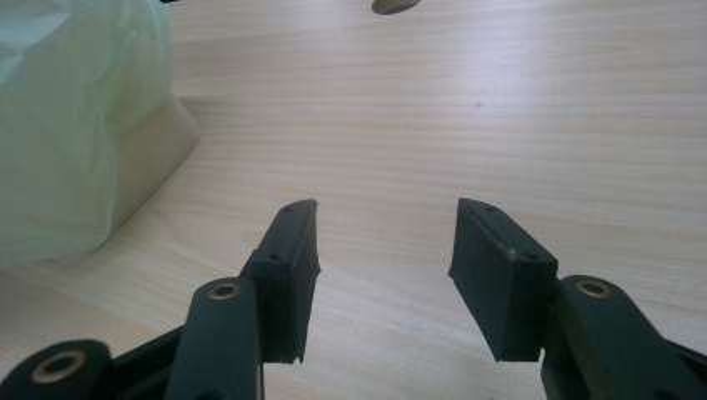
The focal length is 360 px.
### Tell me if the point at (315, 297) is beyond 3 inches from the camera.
Yes.

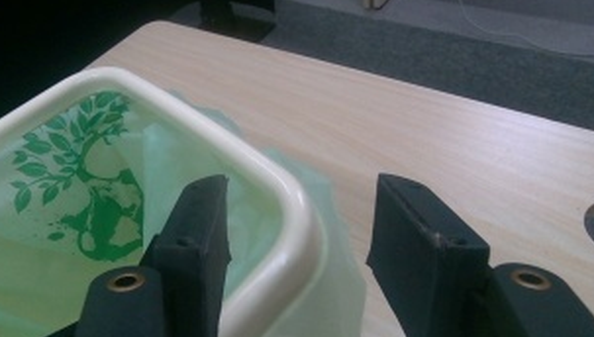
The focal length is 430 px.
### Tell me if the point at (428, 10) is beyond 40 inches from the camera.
Yes.

